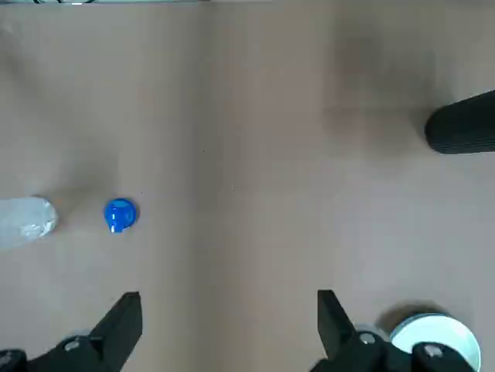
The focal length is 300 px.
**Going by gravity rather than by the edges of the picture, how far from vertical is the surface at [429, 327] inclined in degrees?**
76°

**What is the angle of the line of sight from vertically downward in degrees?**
3°

